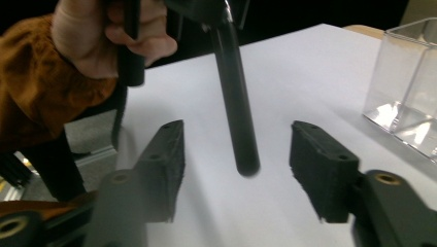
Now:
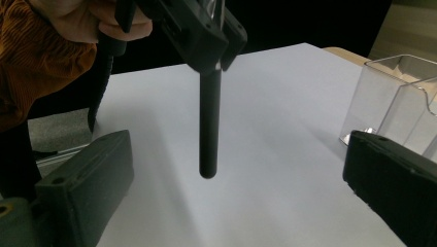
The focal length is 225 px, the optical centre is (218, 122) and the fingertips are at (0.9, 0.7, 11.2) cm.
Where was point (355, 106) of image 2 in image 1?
[377, 80]
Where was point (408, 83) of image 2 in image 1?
[433, 46]
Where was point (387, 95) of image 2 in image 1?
[410, 62]
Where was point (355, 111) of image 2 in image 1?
[378, 85]
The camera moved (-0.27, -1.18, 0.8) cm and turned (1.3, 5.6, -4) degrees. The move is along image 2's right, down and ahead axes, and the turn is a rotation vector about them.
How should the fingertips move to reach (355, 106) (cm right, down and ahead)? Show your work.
Same point in image 1: (377, 80)
Lens distortion: small
Corrected for the turn = (377, 80) rotated by (-1.3, -5.6, 4) degrees = (348, 97)
Parallax in y = 97 − 106 = -9 px, too small to triangulate
Estimated depth ≈ 24.6 cm
Right of the camera = (x − centre x) × depth / focal length = (355 − 218) × 24.6 / 225 = 15.0 cm
Down from the camera = (y − centre y) × depth / focal length = (106 − 122) × 24.6 / 225 = -1.7 cm
Offset = (right, down, depth) − fingertips = (15.0, -1.7, 24.6) − (0.9, 0.7, 11.2) = (14.1, -2.4, 13.4) cm
Is that point where the fingertips would close? no
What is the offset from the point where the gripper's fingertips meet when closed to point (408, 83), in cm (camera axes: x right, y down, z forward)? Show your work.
Same point in image 1: (433, 46)
Lens distortion: small, but the parallax is too slight for a reliable depth
Estimated depth ≈ 18.7 cm
Right of the camera ≈ 16.0 cm
Down from the camera ≈ -3.3 cm
Offset = (right, down, depth) − fingertips = (16.0, -3.3, 18.7) − (0.9, 0.7, 11.2) = (15.1, -4.0, 7.5) cm
Is that point where the fingertips would close? no
